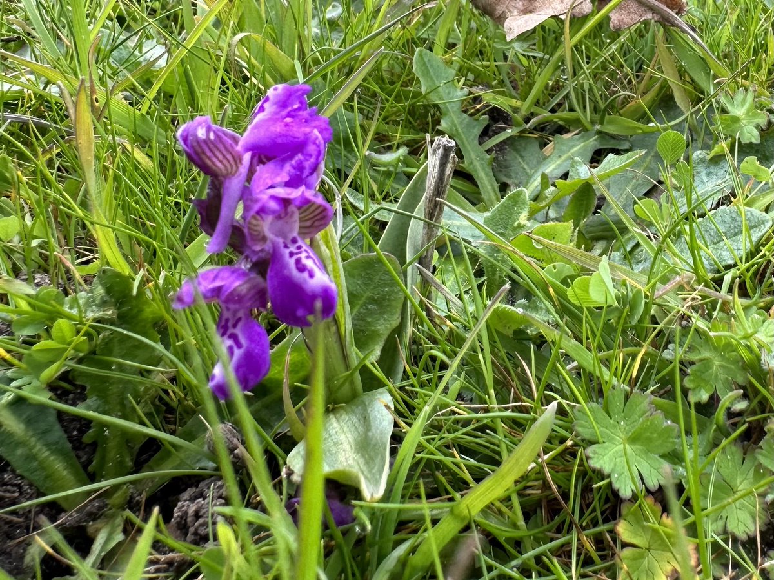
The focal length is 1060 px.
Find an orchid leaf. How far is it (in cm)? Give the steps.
Pixel: (355, 444)
Opposite edges: (332, 479), (387, 393)
Apparent span = √((387 - 332)² + (479 - 393)²) = 102 px
Physical span ≈ 2.3 cm
Depth = focal length · physical span / apparent span = 1060 · 2.3 / 102 = 23.9 cm
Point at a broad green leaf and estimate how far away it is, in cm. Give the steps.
Pixel: (484, 493)
Opposite edges: (407, 575), (556, 403)
Apparent span = √((556 - 407)² + (575 - 403)²) = 228 px
Physical span ≈ 4.9 cm
Depth = focal length · physical span / apparent span = 1060 · 4.9 / 228 = 22.8 cm
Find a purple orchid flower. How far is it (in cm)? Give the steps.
Pixel: (262, 226)
Opposite edges: (248, 389), (271, 89)
Apparent span = √((271 - 248)² + (389 - 89)²) = 301 px
Physical span ≈ 6.6 cm
Depth = focal length · physical span / apparent span = 1060 · 6.6 / 301 = 23.2 cm
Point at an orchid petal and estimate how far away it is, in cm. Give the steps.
Pixel: (224, 289)
Opposite edges: (179, 290), (266, 288)
Apparent span = √((266 - 179)² + (290 - 288)²) = 87 px
Physical span ≈ 1.9 cm
Depth = focal length · physical span / apparent span = 1060 · 1.9 / 87 = 23.1 cm
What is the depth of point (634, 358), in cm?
28.3
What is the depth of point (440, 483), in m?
0.259
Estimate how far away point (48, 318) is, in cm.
27.1
